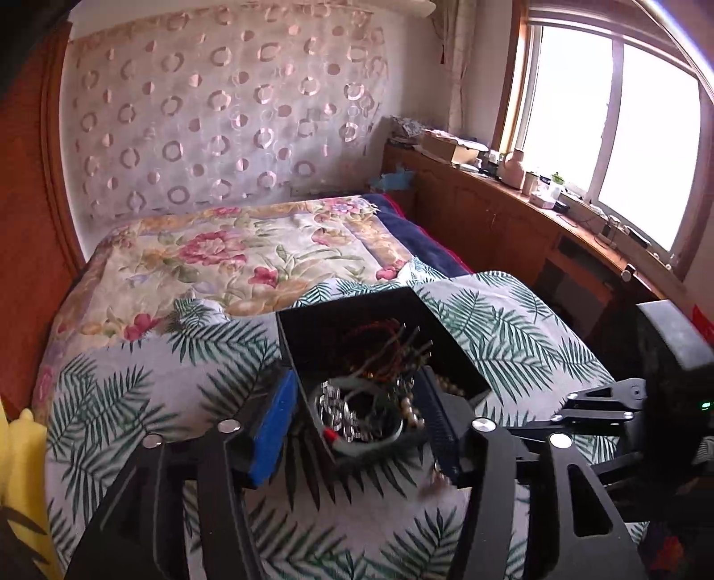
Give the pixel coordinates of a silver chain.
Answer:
(337,408)

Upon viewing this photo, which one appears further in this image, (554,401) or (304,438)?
(554,401)

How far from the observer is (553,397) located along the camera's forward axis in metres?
0.238

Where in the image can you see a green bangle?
(363, 447)

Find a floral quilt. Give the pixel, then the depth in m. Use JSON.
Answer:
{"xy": [232, 258], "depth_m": 0.852}

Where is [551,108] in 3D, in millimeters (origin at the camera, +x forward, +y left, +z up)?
(1097, -1271, 1272)

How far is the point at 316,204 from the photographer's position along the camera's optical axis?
4.185ft

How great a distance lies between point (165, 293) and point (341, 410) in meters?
0.746

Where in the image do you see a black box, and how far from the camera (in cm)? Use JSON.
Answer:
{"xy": [312, 339], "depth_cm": 23.3}

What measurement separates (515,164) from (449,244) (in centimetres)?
67.7

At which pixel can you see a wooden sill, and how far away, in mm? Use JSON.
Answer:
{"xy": [566, 221], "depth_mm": 1032}

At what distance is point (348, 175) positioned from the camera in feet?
6.443

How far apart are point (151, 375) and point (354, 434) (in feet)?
0.648

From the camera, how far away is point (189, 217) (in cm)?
104.6

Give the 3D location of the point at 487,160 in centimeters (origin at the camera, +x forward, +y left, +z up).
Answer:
(151.2, -87.9, 96.0)

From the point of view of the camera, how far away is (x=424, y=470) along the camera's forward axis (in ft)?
0.591

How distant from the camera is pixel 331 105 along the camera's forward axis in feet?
5.114

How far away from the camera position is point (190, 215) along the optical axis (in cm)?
106.2

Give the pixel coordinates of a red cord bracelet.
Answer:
(375, 330)

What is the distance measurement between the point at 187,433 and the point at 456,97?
2.281 m

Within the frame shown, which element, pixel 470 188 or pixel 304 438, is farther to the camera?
pixel 470 188

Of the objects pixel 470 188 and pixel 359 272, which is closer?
pixel 359 272

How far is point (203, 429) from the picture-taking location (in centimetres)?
17.9
